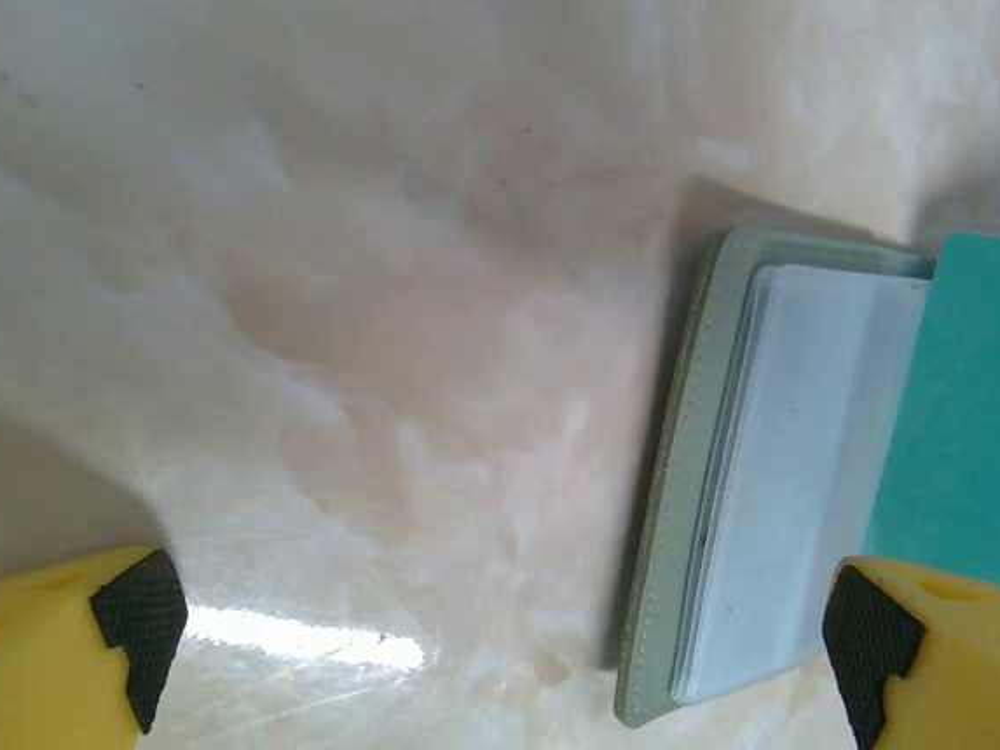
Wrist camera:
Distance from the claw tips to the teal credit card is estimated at 4.9 inches.
